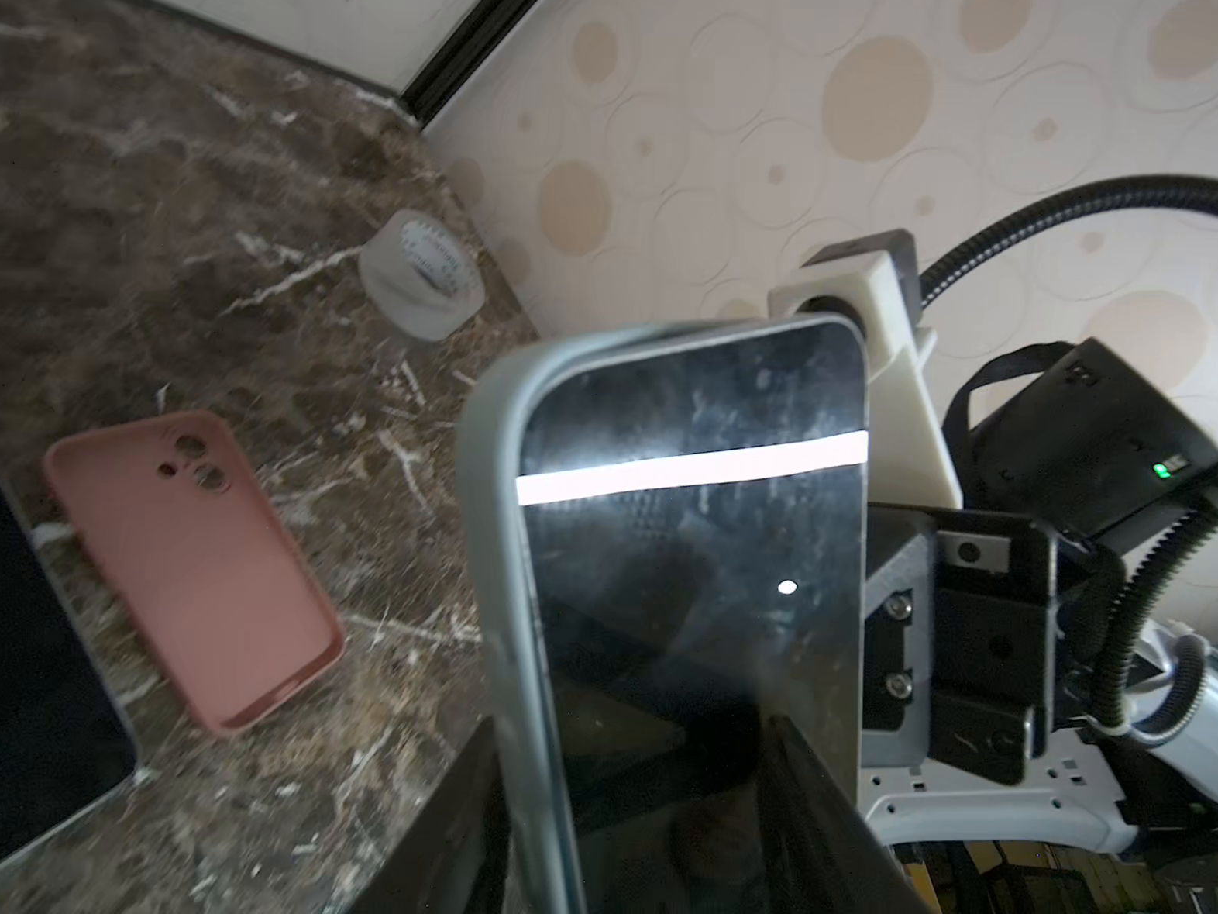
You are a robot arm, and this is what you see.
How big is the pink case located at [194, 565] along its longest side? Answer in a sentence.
It measures roughly 152 mm.

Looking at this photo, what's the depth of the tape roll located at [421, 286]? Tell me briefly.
About 430 mm.

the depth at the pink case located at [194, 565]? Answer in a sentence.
The depth is 261 mm.

